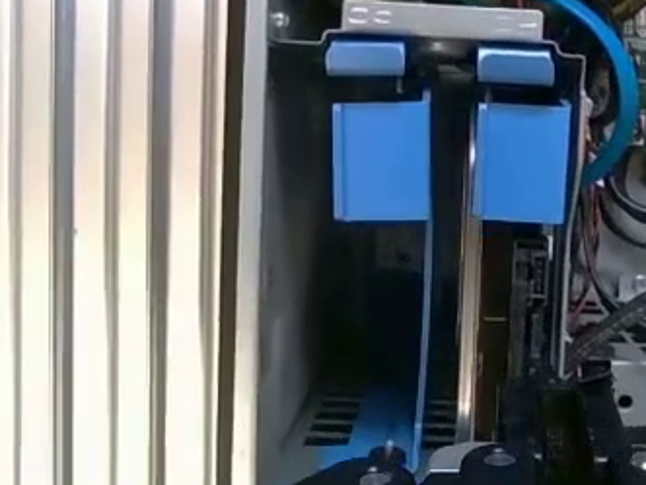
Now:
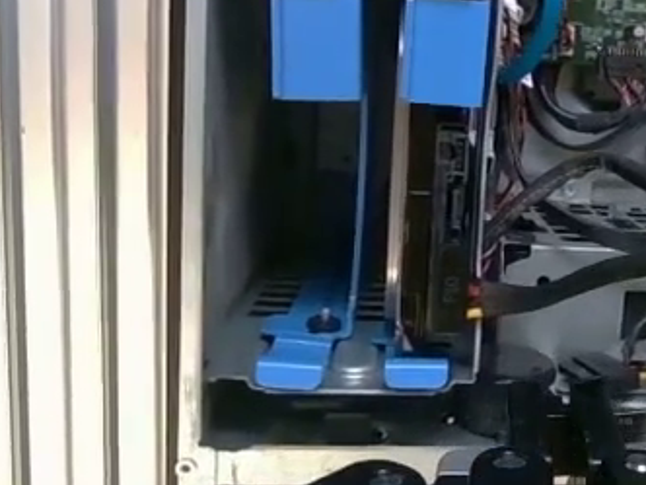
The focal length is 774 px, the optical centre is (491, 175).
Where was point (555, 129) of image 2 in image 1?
[626, 223]
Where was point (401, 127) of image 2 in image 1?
[473, 246]
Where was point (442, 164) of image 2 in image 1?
[520, 286]
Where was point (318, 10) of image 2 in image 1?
[382, 123]
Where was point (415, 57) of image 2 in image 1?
[488, 170]
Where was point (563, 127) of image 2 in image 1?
[634, 221]
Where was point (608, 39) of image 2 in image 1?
out of view
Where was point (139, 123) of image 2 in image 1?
[192, 224]
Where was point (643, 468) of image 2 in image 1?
on the gripper
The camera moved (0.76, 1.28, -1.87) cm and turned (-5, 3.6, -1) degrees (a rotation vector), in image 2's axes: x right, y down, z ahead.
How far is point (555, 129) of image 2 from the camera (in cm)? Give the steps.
In image 1: (626, 223)
Lens distortion: small
With the camera's turn undone = (626, 223) rotated by (5, -3.6, 1) degrees = (576, 157)
Parallax in y = 157 − 129 = 28 px
Pixels from centre = 157 − 175 = -18 px
Depth = (focal length × move down − pixels from centre × move ahead) / parallax = (774 × 1.28 − (-18) × (-1.87)) / 28 = (990.72 − 33.66) / 28 = 957.06 / 28 = 34.2 cm
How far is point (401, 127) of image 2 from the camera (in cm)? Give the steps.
In image 1: (473, 246)
Lens distortion: small
With the camera's turn undone = (473, 246) rotated by (5, -3.6, 1) degrees = (424, 178)
Parallax in y = 178 − 127 = 51 px
Pixels from centre = 178 − 175 = 3 px
Depth = (focal length × move down − pixels from centre × move ahead) / parallax = (774 × 1.28 − 3 × (-1.87)) / 51 = (990.72 − (-5.61)) / 51 = 996.33 / 51 = 19.5 cm
